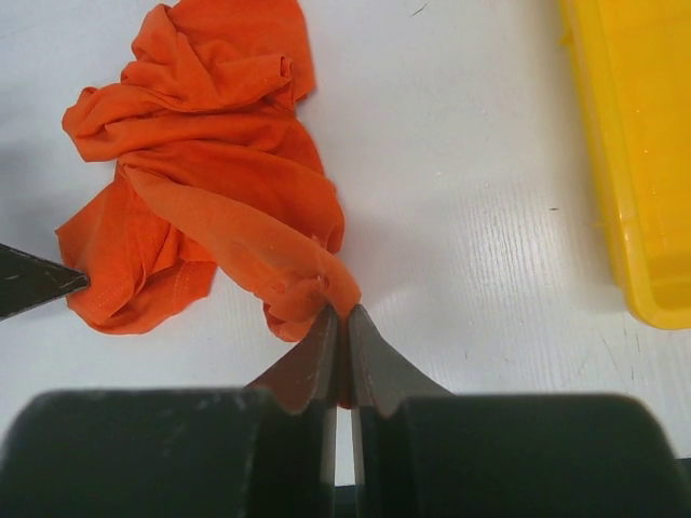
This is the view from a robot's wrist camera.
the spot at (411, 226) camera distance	31.2cm
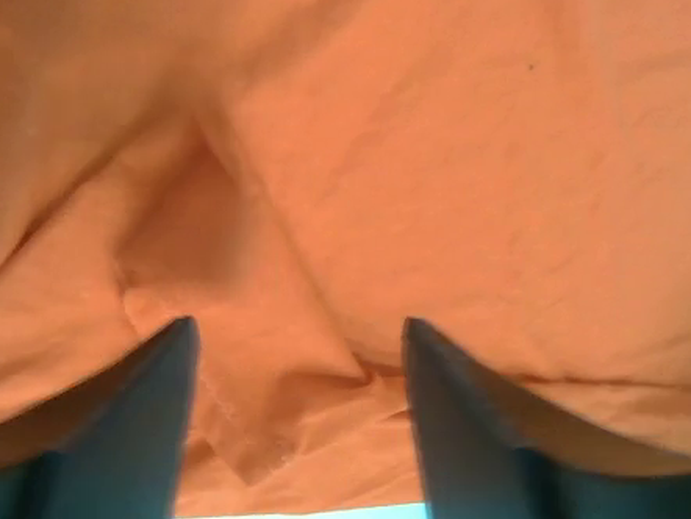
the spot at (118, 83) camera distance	17.2cm
